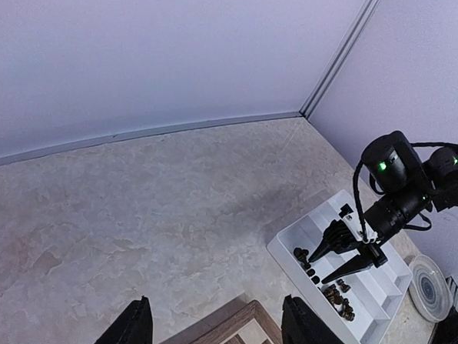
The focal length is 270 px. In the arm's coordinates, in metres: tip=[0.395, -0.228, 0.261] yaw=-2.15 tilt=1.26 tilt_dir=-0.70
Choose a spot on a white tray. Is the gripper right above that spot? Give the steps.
White tray: pixel (364, 334)
Where the gripper would land: below the image
Gap right in the image ≈ 0.364 m
Gap up in the image ≈ 0.034 m
Image right, in the arm's axes = (cos(yaw), sin(yaw)) = (cos(-2.15), sin(-2.15)) = (-0.547, -0.837)
Image up, in the arm's axes = (-sin(yaw), cos(yaw)) = (0.837, -0.547)
Move = gap right × image right + gap up × image up = 0.364 × (-0.547, -0.837) + 0.034 × (0.837, -0.547) = (-0.171, -0.323) m
Goal = tip + move = (0.395, -0.228) + (-0.171, -0.323) = (0.224, -0.551) m
Distance to move = √((-0.171)² + (-0.323)²) = 0.365 m
Lined up (within 0.02 m)? 0.365 ≥ 0.02, so no
